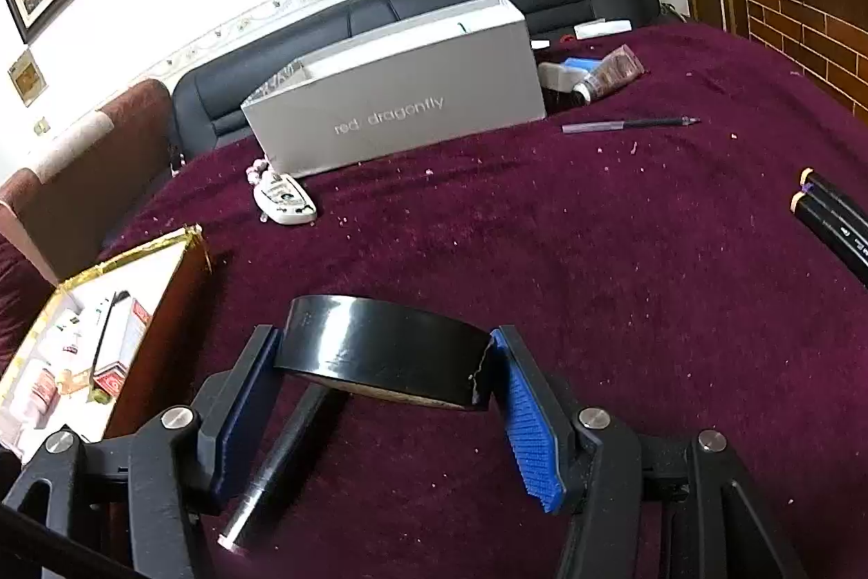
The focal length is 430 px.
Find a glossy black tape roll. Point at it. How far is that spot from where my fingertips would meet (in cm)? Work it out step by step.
Where the fingertips would meet: pixel (386, 345), depth ≈ 12.9 cm
Glossy black tape roll: pixel (383, 349), depth ≈ 8.9 cm
Ahead = object depth − fingertip depth = 8.9 − 12.9 = -4.0 cm
Right of the fingertips ≈ -0.1 cm
Down from the fingertips ≈ -1.0 cm
Straight-line distance = √(ahead² + right² + down²) = √((-4.0)² + (-0.1)² + (-1.0)²) = 4.1 cm
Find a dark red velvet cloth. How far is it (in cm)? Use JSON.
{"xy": [652, 265], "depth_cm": 20.4}
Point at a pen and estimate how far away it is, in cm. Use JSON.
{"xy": [644, 122], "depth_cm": 30.6}
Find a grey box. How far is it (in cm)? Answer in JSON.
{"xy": [452, 72], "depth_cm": 35.5}
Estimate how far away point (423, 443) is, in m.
0.18
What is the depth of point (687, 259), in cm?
19.5
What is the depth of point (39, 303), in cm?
42.7
